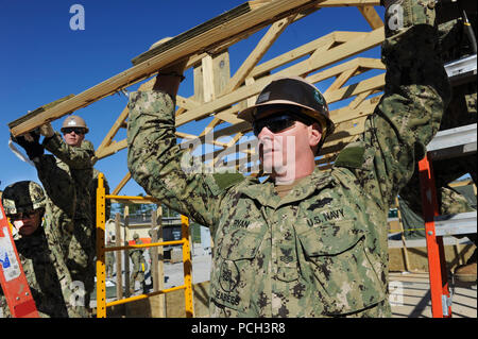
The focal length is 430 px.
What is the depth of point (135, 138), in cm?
118.4
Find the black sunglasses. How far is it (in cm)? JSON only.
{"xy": [278, 122], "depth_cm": 110.8}
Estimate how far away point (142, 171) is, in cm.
117.0
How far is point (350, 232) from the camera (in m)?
0.969
